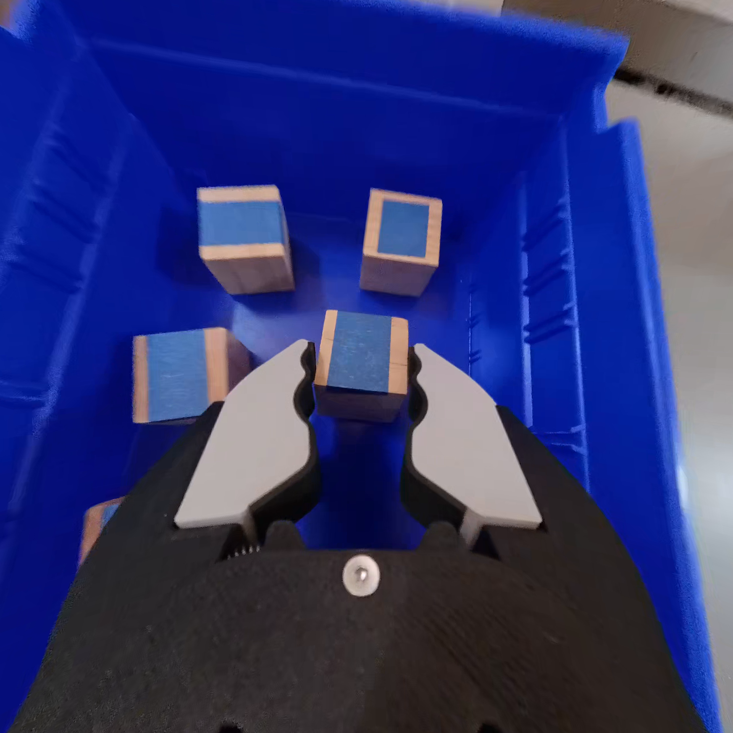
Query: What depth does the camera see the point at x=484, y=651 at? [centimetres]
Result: Approximately 4.2cm
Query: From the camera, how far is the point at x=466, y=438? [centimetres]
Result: Approximately 8.0cm
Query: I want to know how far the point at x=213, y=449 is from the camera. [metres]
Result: Approximately 0.077m
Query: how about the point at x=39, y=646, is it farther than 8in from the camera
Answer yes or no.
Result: No
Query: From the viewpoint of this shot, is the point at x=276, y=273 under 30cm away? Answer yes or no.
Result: Yes
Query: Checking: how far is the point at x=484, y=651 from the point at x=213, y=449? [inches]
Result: Approximately 2.6in
